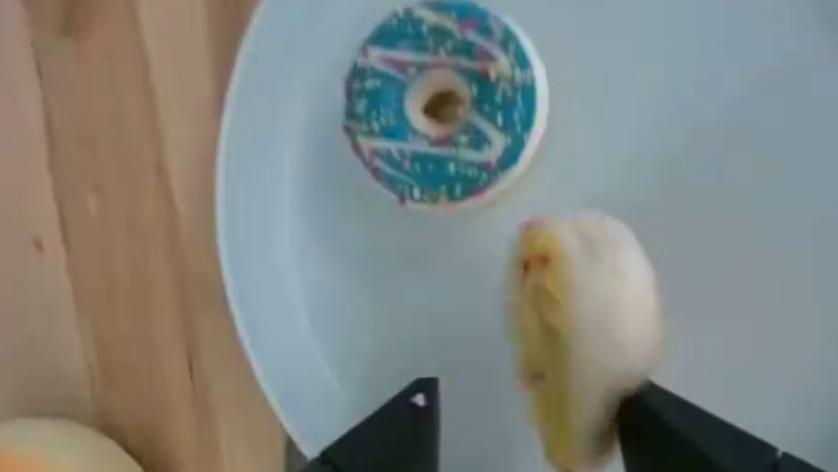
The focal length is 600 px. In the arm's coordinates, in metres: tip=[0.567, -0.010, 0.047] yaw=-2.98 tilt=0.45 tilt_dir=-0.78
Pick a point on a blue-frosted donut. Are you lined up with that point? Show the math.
Blue-frosted donut: pixel (441, 99)
Where the gripper would land: (542, 412)
Error right in the image ≈ -0.027 m
Error up in the image ≈ 0.066 m
Image right, in the arm's axes = (cos(yaw), sin(yaw)) = (cos(-2.98), sin(-2.98)) = (-0.987, -0.161)
Image up, in the arm's axes = (-sin(yaw), cos(yaw)) = (0.161, -0.987)
Move = error right × image right + error up × image up = -0.027 × (-0.987, -0.161) + 0.066 × (0.161, -0.987) = (0.037, -0.061) m
Goal = tip + move = (0.567, -0.010) + (0.037, -0.061) = (0.604, -0.071) m
Distance to move = √(0.037² + (-0.061)²) = 0.071 m
Lined up (within 0.02 m)? 0.071 ≥ 0.02, so no
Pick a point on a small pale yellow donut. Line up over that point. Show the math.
Small pale yellow donut: pixel (583, 358)
Where the gripper would land: (542, 412)
Error right in the image ≈ 0.008 m
Error up in the image ≈ 0.011 m
Image right, in the arm's axes = (cos(yaw), sin(yaw)) = (cos(-2.98), sin(-2.98)) = (-0.987, -0.161)
Image up, in the arm's axes = (-sin(yaw), cos(yaw)) = (0.161, -0.987)
Move = error right × image right + error up × image up = 0.008 × (-0.987, -0.161) + 0.011 × (0.161, -0.987) = (-0.006, -0.012) m
Goal = tip + move = (0.567, -0.010) + (-0.006, -0.012) = (0.561, -0.022) m
Distance to move = √((-0.006)² + (-0.012)²) = 0.013 m
Lined up before the move (within 0.02 m)? 0.013 < 0.02, so yes
